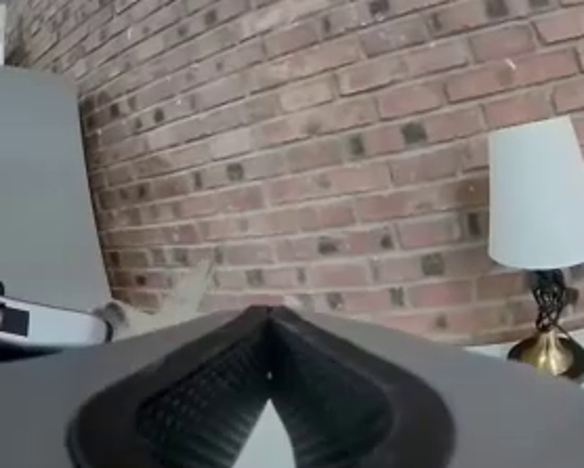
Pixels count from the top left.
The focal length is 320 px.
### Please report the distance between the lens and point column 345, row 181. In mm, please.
577 mm

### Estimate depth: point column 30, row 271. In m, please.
0.597 m

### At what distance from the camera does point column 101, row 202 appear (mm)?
844 mm

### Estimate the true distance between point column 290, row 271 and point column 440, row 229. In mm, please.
300 mm

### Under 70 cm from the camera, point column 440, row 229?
yes

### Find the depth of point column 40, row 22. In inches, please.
31.5 in

